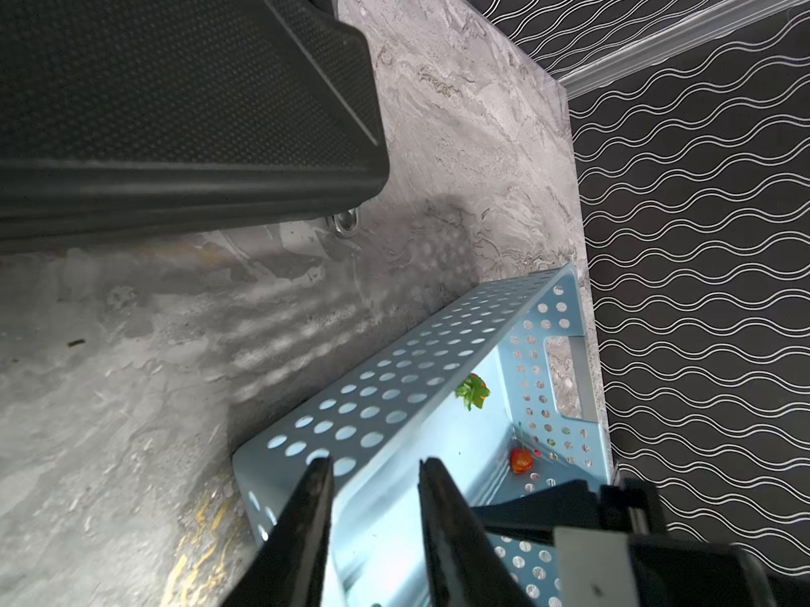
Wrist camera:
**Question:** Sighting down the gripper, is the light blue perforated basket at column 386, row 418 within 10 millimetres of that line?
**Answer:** nope

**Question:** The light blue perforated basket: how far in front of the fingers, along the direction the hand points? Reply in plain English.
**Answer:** Something like 46 millimetres.

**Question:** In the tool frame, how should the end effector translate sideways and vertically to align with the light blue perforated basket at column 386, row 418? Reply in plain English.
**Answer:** It's 1 millimetre right and 24 millimetres down.

